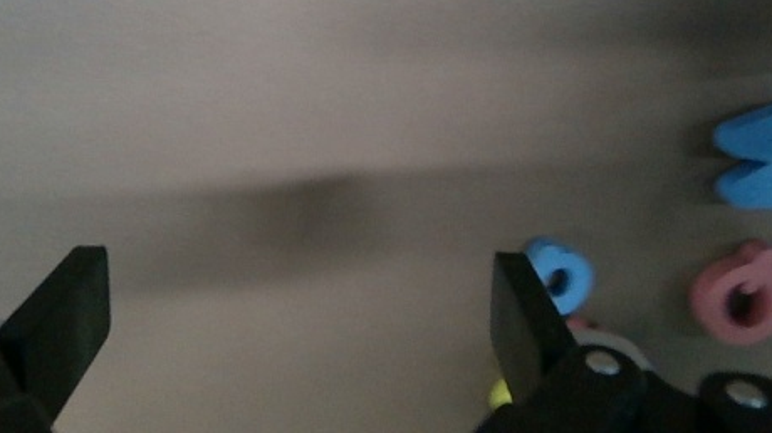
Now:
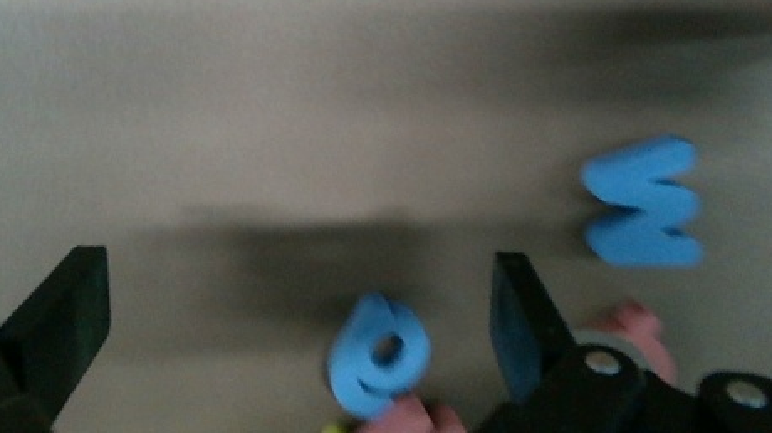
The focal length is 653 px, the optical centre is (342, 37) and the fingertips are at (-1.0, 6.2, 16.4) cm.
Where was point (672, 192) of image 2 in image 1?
out of view
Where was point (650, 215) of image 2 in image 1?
out of view
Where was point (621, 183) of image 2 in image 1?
[747, 142]
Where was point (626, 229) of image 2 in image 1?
[751, 178]
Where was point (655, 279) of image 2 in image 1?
out of view
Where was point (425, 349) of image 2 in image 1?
[589, 278]
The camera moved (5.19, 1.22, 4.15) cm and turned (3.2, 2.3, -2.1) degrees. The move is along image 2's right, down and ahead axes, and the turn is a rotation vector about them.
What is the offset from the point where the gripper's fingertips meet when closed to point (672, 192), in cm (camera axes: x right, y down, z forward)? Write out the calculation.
In image 1: out of view, so can't triangulate
Depth by eye ≈ 19.2 cm
Right of the camera = (x - centre x) · depth / focal length = (672 - 342) · 19.2 / 653 = 9.7 cm
Down from the camera = (y - centre y) · depth / focal length = (192 - 37) · 19.2 / 653 = 4.6 cm
Offset = (right, down, depth) - fingertips = (9.7, 4.6, 19.2) - (-1.0, 6.2, 16.4) = (10.7, -1.6, 2.8) cm
Would the fingertips close on that exact spot? no
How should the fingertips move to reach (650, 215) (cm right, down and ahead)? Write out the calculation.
In image 1: out of view, so can't triangulate
Depth by eye ≈ 19.2 cm
Right of the camera = (x - centre x) · depth / focal length = (650 - 342) · 19.2 / 653 = 9.1 cm
Down from the camera = (y - centre y) · depth / focal length = (215 - 37) · 19.2 / 653 = 5.2 cm
Offset = (right, down, depth) - fingertips = (9.1, 5.2, 19.2) - (-1.0, 6.2, 16.4) = (10.1, -1.0, 2.8) cm
Would the fingertips close on that exact spot? no
